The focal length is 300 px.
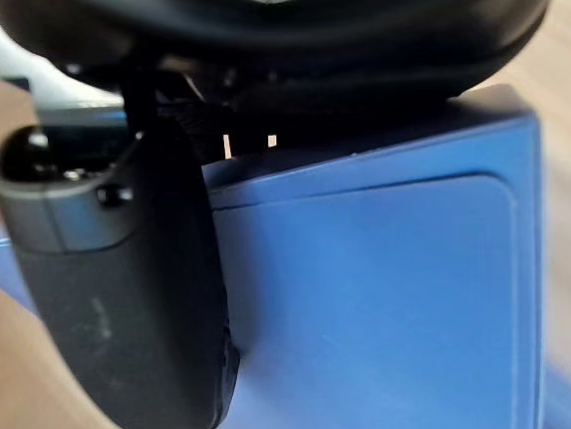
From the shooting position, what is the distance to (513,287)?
0.214ft

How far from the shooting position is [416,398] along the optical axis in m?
0.09

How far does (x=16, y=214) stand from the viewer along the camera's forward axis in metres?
0.05

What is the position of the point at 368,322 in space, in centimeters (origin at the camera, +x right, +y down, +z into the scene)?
(2.2, 2.9, 7.9)

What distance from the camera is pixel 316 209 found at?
67 mm

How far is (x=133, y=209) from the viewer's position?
55mm

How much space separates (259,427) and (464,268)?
0.409ft

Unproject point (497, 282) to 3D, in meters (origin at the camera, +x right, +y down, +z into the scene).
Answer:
(0.046, 0.015, 0.065)

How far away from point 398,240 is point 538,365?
0.165 feet

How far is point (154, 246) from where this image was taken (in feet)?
0.20

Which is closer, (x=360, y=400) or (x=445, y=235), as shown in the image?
(x=445, y=235)

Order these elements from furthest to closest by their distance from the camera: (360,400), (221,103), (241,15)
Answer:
(360,400) → (221,103) → (241,15)

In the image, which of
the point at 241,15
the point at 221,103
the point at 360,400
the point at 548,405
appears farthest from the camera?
the point at 548,405

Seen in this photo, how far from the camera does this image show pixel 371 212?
64 mm

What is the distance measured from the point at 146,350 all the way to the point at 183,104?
0.06 m

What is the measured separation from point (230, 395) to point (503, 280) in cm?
8.8

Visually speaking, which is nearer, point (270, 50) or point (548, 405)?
point (270, 50)

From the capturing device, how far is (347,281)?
0.07m

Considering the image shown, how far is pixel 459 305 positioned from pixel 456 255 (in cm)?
1.4

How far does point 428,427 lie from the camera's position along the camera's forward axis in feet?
0.30

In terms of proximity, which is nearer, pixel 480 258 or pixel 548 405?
pixel 480 258

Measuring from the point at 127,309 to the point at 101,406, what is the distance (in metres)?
0.04

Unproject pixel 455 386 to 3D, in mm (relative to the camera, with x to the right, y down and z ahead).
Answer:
(47, 47, 81)
